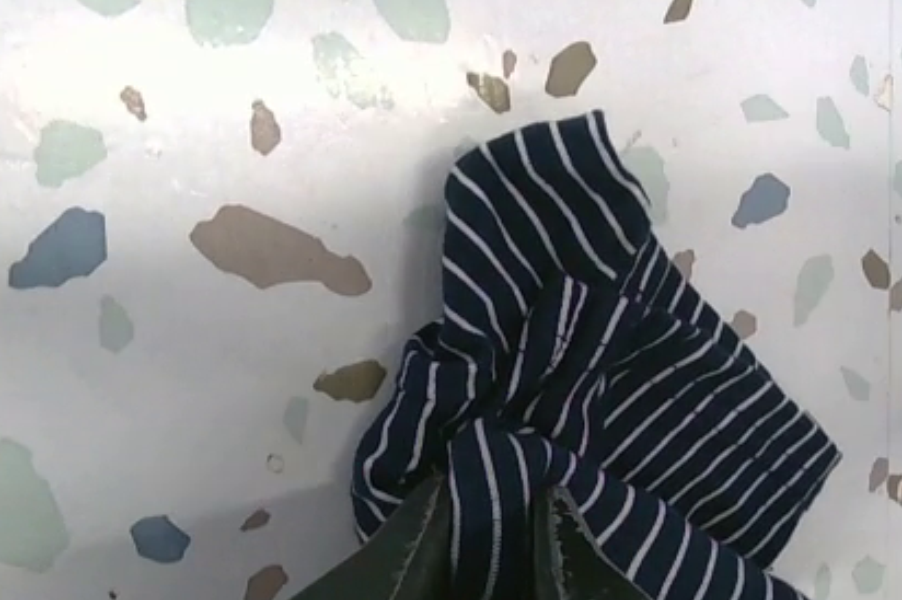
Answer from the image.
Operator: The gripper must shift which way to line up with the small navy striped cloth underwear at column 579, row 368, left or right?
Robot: right
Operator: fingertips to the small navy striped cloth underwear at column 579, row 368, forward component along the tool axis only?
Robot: around 2.6 centimetres
